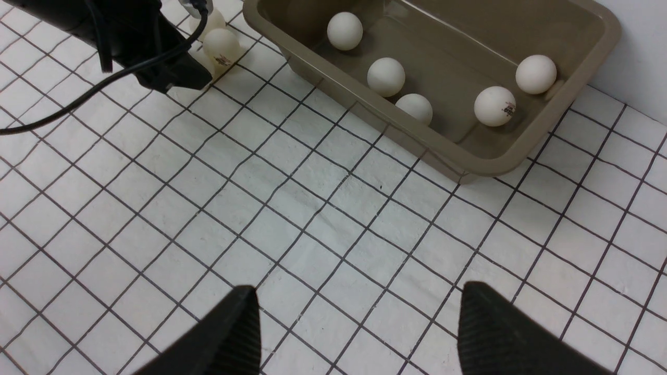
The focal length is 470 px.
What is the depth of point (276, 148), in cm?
49.1
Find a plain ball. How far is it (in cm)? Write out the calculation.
Location: (535, 71)
Endpoints: (522, 61), (549, 87)
Size in pixels = sqrt((549 - 522)**2 + (87 - 61)**2) = 37 px
Real size ~ 3.9 cm
Distance from the camera = focal length * real size / size in pixels = 470 * 3.9 / 37 = 49.5 cm
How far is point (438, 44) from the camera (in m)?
0.549
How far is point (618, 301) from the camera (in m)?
0.420
